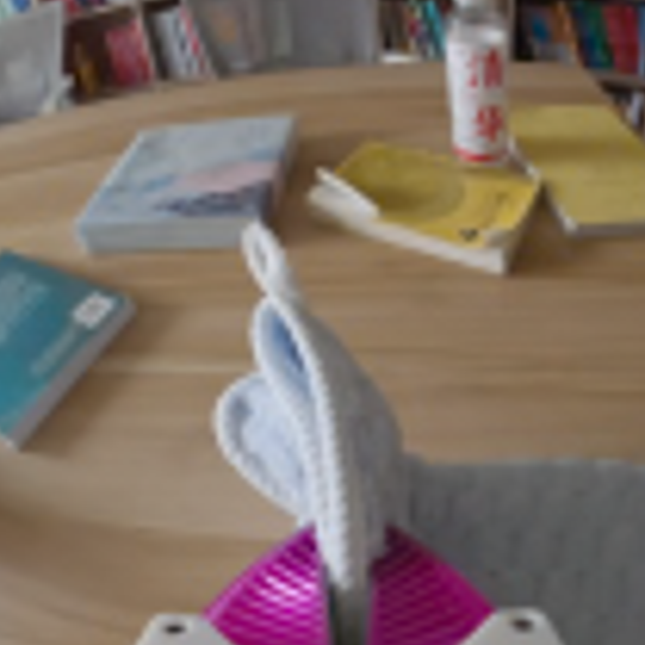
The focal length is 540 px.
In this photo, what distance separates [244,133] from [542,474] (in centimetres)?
50.1

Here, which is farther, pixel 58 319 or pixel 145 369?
pixel 58 319

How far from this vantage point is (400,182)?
53.6 centimetres

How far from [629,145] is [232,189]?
0.477 meters

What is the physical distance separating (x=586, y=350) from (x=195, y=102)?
27.87 inches

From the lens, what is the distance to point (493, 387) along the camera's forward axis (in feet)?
1.253

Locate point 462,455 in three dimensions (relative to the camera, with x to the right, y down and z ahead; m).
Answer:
(0.093, 0.089, 0.348)

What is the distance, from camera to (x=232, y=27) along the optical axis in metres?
1.167

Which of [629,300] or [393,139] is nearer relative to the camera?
[629,300]

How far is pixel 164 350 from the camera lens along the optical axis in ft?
1.470

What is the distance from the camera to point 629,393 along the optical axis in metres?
0.358

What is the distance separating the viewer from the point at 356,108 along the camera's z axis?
0.726 meters

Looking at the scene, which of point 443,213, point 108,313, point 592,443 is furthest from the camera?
point 443,213

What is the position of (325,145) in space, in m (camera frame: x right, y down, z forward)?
(0.003, -0.221, 0.654)

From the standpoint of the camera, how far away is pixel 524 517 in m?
0.282

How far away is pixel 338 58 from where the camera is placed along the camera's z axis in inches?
50.49

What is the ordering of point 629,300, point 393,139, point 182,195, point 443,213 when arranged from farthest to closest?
point 393,139 → point 182,195 → point 443,213 → point 629,300

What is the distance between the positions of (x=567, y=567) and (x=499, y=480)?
6.8 centimetres

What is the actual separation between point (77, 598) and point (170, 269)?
0.323 metres

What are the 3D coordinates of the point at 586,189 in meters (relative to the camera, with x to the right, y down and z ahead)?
(0.276, -0.140, 0.510)

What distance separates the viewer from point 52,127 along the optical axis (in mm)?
870

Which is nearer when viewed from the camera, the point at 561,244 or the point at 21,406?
the point at 21,406

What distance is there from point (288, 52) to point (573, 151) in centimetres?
92.8
